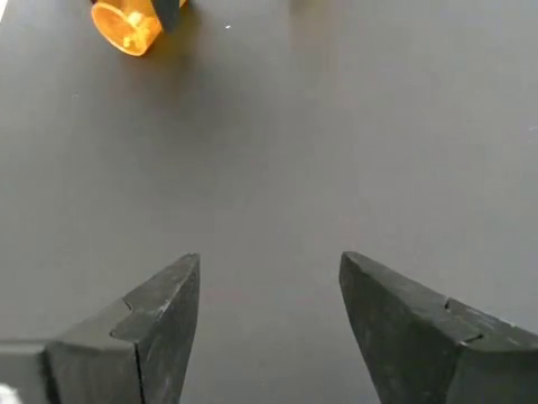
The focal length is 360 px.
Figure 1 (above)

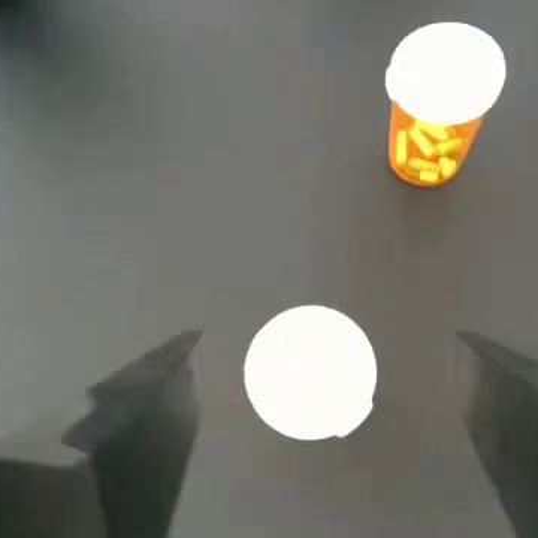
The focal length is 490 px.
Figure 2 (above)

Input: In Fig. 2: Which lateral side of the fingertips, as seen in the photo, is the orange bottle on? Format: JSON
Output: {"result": "right"}
